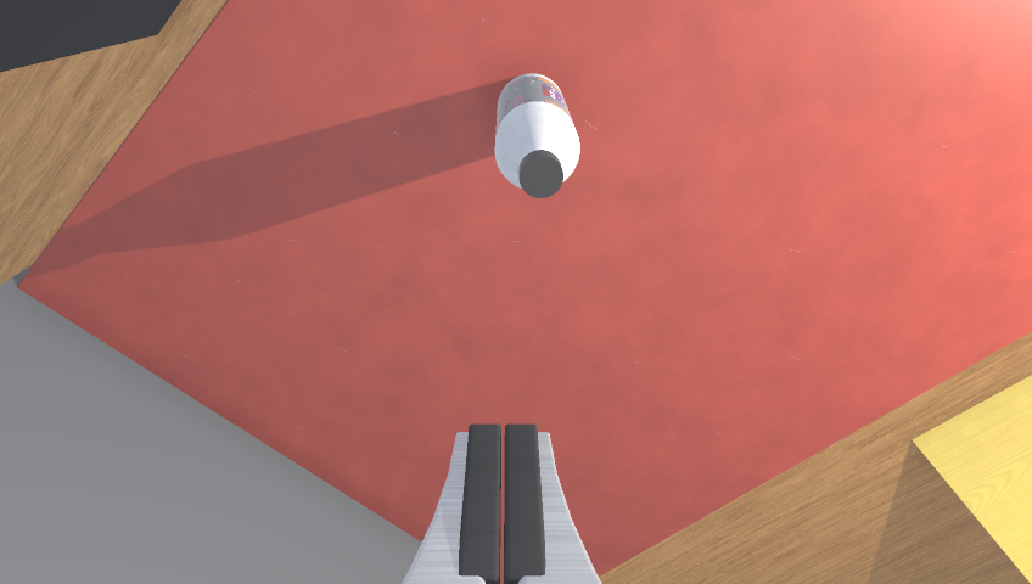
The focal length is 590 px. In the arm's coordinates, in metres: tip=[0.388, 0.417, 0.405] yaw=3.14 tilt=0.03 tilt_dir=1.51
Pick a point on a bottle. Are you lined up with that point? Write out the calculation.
Bottle: at (534, 135)
Going straight down, the gripper lands at: (507, 59)
Offset right in the picture ≈ 0.020 m
Offset up in the picture ≈ -0.026 m
Picture right, in the arm's axes = (cos(yaw), sin(yaw)) = (cos(3.14), sin(3.14)) = (-1.000, 0.002)
Picture up, in the arm's axes = (-sin(yaw), cos(yaw)) = (-0.002, -1.000)
Move = offset right * picture right + offset up * picture up = 0.020 * (-1.000, 0.002) + (-0.026) * (-0.002, -1.000) = (-0.020, 0.026) m
Goal = tip + move = (0.388, 0.417) + (-0.020, 0.026) = (0.368, 0.443) m
Length of the move = sqrt((-0.020)^2 + 0.026^2) = 0.033 m
Lined up (within 0.02 m)? 0.033 >= 0.02, so no
